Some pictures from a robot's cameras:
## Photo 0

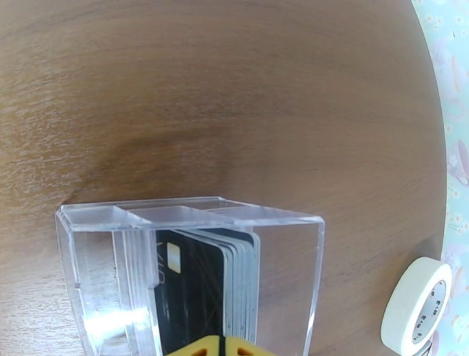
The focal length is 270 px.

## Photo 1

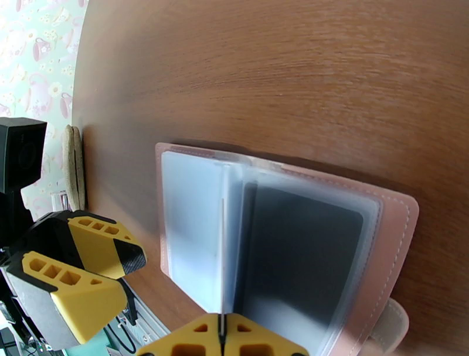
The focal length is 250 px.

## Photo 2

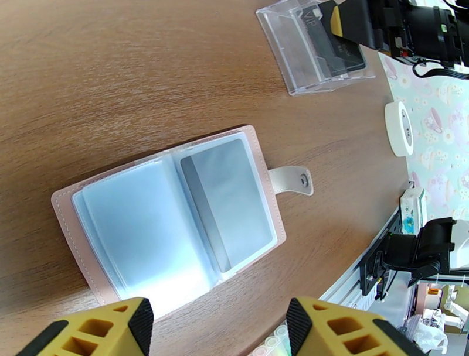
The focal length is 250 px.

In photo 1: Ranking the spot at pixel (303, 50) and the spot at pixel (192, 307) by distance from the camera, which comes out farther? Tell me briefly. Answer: The spot at pixel (192, 307) is deeper.
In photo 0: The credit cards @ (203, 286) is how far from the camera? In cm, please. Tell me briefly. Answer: It's roughly 10.7 centimeters from the lens.
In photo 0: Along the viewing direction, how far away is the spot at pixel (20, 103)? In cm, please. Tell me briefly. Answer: 10.9 centimeters, roughly.
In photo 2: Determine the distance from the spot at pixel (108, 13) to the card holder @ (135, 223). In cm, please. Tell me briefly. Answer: I get 15.5 centimeters.
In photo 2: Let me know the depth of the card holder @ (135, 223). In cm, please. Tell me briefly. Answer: Close to 13.5 centimeters.
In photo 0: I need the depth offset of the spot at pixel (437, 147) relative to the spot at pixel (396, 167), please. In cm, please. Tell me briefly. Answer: 3.5 centimeters farther.
